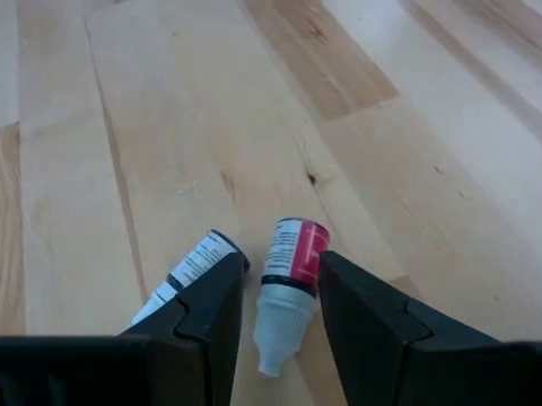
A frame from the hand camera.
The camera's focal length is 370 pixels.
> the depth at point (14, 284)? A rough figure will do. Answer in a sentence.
Its depth is about 136 mm.
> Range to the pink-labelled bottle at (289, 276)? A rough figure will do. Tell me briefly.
Looks like 111 mm.
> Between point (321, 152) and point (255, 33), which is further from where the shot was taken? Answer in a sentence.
It would be point (255, 33).
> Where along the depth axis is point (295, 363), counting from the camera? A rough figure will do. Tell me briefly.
About 115 mm.
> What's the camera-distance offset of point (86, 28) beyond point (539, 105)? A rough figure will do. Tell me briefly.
Roughly 60 mm farther from the camera.
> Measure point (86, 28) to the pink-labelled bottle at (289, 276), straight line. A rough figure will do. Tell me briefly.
Just about 208 mm.
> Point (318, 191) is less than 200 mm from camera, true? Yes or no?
yes
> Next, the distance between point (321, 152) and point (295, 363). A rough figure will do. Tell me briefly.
approx 84 mm
